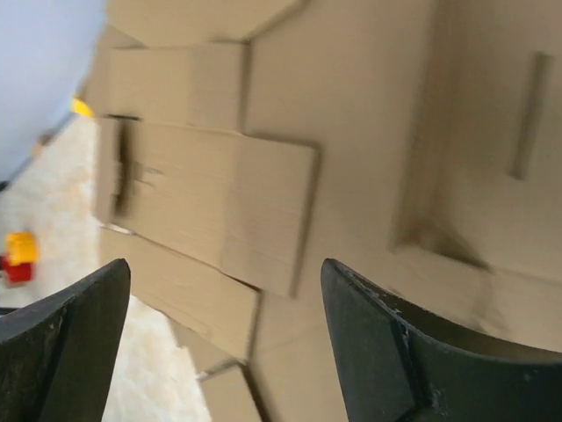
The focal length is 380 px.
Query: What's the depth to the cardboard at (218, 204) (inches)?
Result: The depth is 11.0 in.
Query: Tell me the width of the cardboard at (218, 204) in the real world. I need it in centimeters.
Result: 9.8 cm wide.
